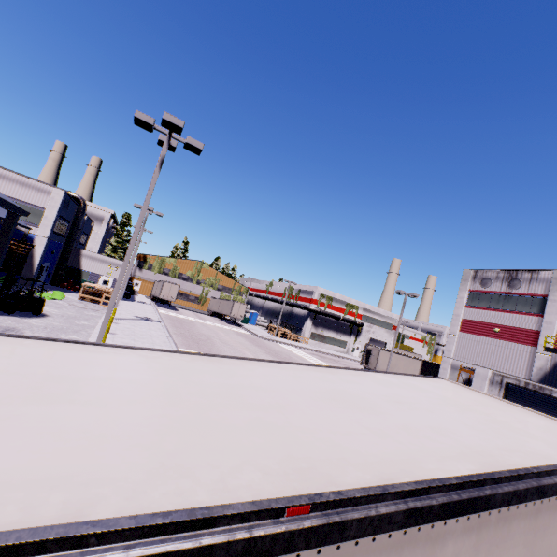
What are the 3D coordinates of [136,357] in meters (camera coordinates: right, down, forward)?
(-1.51, 0.85, 3.16)

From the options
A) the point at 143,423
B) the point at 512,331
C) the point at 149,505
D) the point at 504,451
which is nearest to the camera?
the point at 149,505

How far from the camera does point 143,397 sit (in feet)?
7.26

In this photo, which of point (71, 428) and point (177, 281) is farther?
point (177, 281)

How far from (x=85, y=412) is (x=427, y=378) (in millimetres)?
5618

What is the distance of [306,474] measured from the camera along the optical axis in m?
1.67

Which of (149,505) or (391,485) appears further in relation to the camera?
(391,485)

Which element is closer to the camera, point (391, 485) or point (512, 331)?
point (391, 485)

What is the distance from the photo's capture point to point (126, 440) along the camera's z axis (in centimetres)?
162

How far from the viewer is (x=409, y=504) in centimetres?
172

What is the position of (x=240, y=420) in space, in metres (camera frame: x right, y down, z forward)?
(-0.28, 1.04, 2.18)

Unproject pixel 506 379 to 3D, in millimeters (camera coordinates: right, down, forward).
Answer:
(15625, 7004, 20721)

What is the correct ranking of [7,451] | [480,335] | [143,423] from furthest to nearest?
[480,335], [143,423], [7,451]

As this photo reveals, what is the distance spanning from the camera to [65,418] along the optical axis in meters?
1.72

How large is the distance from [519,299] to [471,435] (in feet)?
109

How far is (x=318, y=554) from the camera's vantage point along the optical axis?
145 cm

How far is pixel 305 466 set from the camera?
174 cm

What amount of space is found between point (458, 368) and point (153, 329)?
30568 millimetres

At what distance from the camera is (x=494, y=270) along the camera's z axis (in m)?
31.3

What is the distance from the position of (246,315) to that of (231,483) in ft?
216

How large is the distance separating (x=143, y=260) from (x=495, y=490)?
63998 mm

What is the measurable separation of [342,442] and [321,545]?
771mm

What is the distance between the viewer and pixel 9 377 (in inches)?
82.2
